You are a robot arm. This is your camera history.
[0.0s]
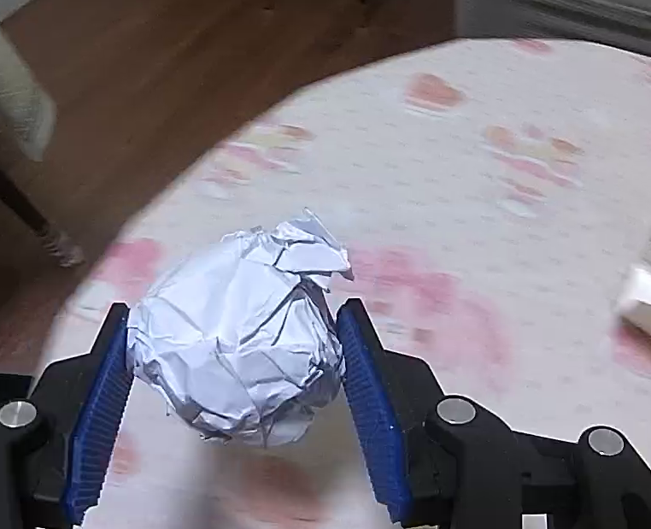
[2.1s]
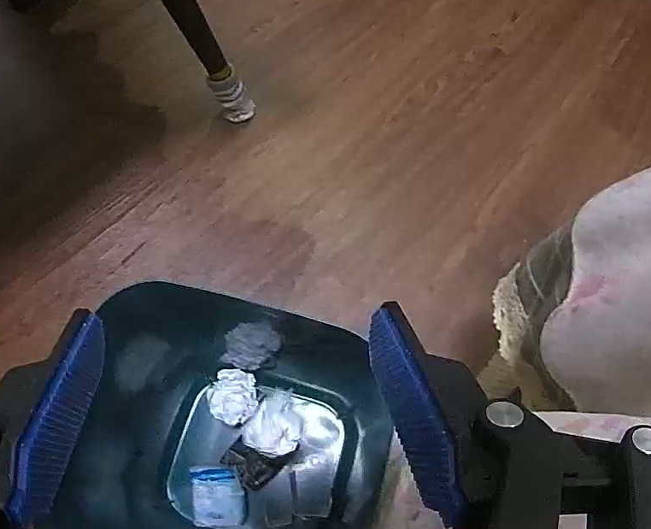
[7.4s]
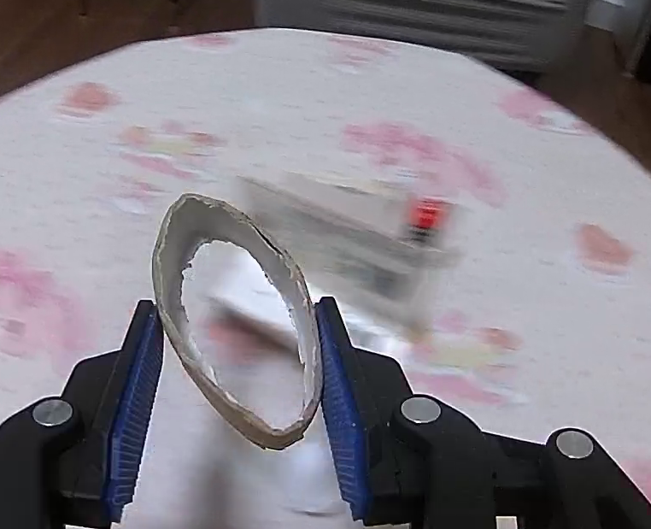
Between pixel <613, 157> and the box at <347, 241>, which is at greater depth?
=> pixel <613, 157>
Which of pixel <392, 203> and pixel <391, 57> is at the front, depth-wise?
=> pixel <392, 203>
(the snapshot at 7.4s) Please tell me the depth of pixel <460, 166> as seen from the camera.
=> 25.4 cm
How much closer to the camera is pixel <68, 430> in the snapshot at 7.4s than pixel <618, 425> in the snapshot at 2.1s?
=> 6.9 cm
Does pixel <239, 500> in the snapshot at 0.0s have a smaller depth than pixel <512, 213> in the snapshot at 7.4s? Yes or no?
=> yes
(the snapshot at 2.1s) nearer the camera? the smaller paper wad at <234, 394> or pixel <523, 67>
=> the smaller paper wad at <234, 394>
